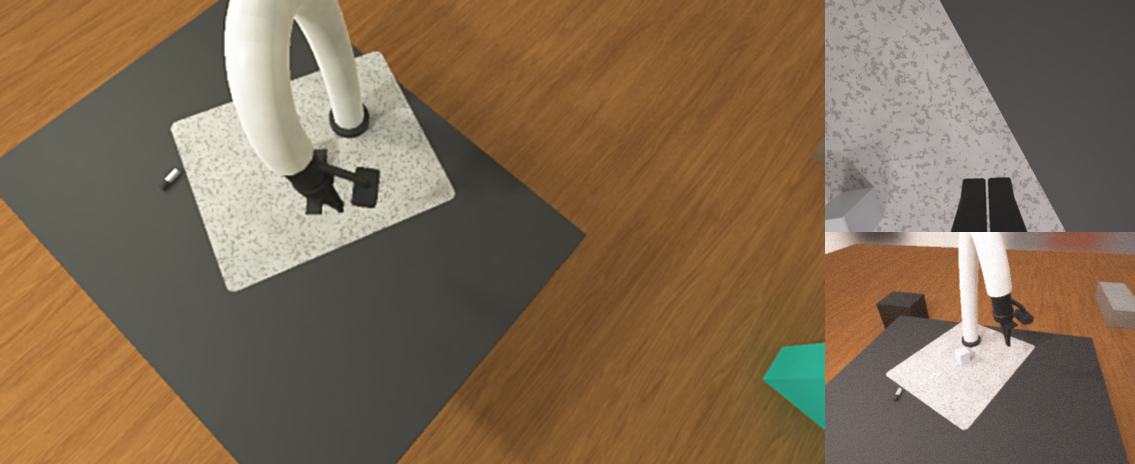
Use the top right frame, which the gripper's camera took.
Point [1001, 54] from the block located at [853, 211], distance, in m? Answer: 0.224 m
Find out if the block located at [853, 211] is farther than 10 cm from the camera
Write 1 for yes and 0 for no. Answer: 1
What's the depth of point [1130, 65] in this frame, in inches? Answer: 9.0 in
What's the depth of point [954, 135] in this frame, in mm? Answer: 250 mm
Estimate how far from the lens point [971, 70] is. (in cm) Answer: 23.6 cm
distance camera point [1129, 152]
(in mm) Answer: 245 mm
